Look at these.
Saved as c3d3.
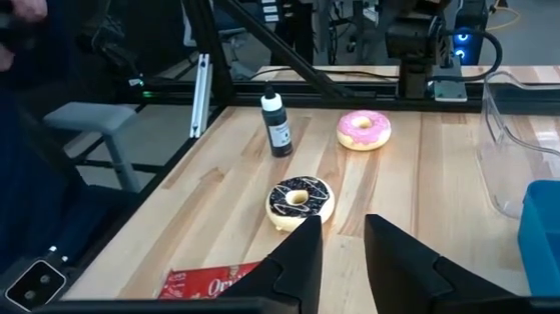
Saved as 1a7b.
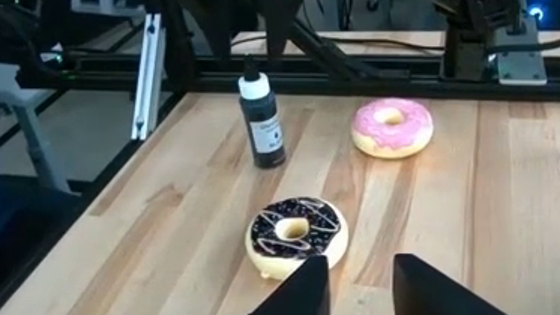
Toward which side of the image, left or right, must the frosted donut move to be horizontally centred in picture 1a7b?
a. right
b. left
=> b. left
